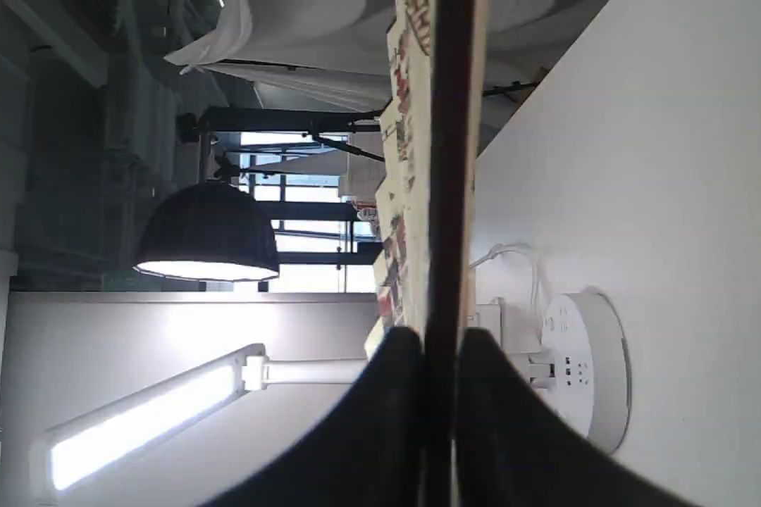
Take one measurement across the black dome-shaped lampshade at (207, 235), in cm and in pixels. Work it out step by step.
Physical span ≈ 53.8 cm
Opposite edges: (206, 279), (209, 182)
Apparent span = √((209 - 206)² + (279 - 182)²) = 97 px
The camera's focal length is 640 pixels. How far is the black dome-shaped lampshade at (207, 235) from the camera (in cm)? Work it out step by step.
Distance = focal length · physical span / apparent span = 640 · 53.8 / 97 = 355.0 cm
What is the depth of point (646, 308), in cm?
50.5
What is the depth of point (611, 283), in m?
0.572
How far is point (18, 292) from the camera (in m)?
3.647
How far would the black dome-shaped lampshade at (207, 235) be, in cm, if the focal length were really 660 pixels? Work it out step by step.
Distance = focal length · physical span / apparent span = 660 · 53.8 / 97 = 366.1 cm
